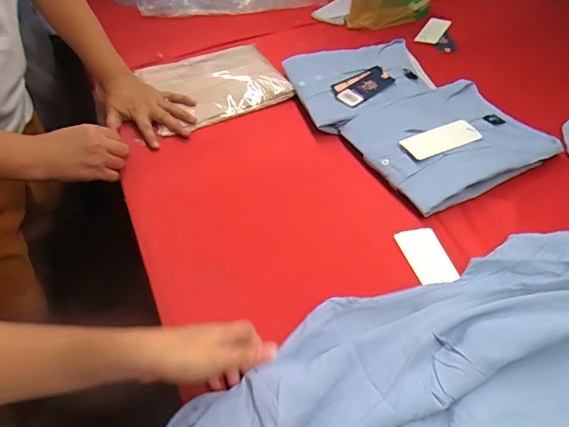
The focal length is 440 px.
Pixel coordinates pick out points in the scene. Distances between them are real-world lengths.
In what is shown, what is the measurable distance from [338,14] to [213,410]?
3.144 ft

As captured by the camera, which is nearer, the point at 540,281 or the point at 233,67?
the point at 540,281

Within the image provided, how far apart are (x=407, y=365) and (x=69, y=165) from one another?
0.511 metres

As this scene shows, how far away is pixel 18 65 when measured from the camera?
0.715 m

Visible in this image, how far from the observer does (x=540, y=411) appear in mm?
440

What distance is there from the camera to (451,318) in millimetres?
488

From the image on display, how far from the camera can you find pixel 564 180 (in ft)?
2.163

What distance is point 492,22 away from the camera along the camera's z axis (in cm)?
105.5

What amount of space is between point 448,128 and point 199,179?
1.328 ft

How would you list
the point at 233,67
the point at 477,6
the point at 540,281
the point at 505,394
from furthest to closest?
the point at 477,6
the point at 233,67
the point at 540,281
the point at 505,394

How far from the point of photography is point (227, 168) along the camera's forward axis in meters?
0.777

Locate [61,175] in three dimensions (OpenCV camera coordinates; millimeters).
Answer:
(-320, -55, 616)

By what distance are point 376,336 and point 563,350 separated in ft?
0.608

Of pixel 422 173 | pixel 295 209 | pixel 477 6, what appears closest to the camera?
pixel 422 173

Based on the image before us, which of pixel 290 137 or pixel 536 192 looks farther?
pixel 290 137

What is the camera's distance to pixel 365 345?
482mm

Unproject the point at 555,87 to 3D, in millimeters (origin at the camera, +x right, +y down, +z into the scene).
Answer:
(520, -243, 896)

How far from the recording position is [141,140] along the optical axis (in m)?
0.740

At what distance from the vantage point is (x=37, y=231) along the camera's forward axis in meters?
0.995

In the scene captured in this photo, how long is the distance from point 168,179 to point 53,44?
602mm

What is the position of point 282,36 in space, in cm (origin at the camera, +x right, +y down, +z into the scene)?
(-0.6, -40.9, 102.8)

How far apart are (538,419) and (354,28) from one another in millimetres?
860

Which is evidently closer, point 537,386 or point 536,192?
point 537,386
